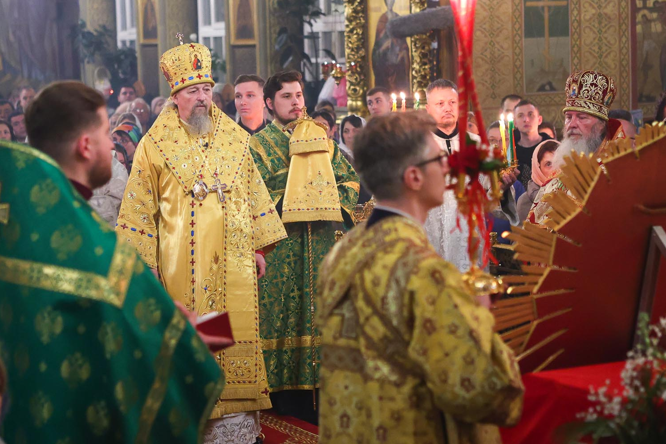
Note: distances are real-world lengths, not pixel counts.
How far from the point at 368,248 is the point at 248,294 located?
259cm

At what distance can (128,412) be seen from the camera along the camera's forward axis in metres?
2.71

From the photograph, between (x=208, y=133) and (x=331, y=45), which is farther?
(x=331, y=45)

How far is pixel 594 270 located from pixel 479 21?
7184mm

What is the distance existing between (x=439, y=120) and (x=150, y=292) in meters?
3.20

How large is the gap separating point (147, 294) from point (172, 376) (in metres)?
0.22

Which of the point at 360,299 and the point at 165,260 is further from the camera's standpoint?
the point at 165,260

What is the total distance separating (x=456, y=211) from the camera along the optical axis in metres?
5.29

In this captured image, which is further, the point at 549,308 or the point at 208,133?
the point at 208,133

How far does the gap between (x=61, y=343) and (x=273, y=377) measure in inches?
124

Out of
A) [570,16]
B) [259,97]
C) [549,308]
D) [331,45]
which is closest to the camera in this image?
[549,308]

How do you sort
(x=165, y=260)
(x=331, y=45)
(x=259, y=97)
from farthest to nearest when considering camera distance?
(x=331, y=45) > (x=259, y=97) > (x=165, y=260)

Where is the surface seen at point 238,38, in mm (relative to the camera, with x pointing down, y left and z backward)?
(-2914, 1499, -17009)

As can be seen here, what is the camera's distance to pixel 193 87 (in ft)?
16.6

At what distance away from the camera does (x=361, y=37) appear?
10307 millimetres

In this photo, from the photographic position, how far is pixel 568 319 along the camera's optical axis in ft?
10.0

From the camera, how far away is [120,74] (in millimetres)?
20582

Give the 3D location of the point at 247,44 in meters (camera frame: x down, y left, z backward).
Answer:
(-2.80, 1.34, -16.83)

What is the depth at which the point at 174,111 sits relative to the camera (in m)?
5.12

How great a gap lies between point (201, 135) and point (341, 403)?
2.65 m

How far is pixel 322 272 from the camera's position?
2740mm

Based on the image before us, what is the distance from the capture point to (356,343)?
8.59 feet

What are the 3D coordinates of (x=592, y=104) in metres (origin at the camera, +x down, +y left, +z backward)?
(-0.59, -1.30, -5.43)
